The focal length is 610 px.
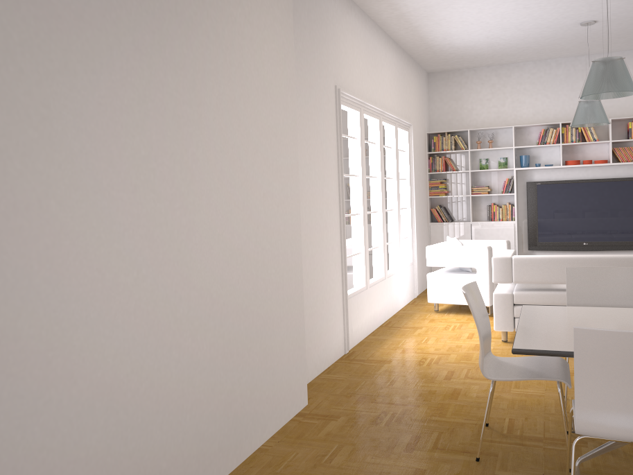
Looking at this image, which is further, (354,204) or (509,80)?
(509,80)

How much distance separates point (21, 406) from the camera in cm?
205

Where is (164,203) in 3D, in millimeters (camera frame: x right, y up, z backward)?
(-702, 157, -2822)

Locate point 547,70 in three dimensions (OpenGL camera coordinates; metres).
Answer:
(3.59, 2.60, -9.59)

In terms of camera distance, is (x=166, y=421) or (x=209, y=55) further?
(x=209, y=55)

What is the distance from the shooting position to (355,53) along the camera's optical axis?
6323mm

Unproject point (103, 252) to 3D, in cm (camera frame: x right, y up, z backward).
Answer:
(-85, -6, -243)

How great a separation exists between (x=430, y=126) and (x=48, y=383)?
352 inches

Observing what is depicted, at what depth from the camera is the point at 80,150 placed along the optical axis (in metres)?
2.31

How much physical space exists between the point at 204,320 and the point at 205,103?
1.12 m

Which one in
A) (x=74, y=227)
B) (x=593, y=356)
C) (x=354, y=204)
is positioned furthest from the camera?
(x=354, y=204)

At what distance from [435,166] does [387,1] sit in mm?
4057

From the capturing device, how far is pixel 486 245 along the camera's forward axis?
8.22 m

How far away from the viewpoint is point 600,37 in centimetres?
828

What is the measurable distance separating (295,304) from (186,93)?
1.81m

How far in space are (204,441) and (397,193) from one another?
17.7 feet

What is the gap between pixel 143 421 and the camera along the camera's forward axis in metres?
2.67

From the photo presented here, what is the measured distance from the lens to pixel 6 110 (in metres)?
1.99

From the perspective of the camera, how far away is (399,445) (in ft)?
12.1

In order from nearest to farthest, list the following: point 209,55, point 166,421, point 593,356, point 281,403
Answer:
point 593,356 < point 166,421 < point 209,55 < point 281,403

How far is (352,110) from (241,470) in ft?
13.1

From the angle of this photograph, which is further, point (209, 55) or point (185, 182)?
point (209, 55)

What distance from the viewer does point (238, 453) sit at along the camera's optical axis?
3469mm
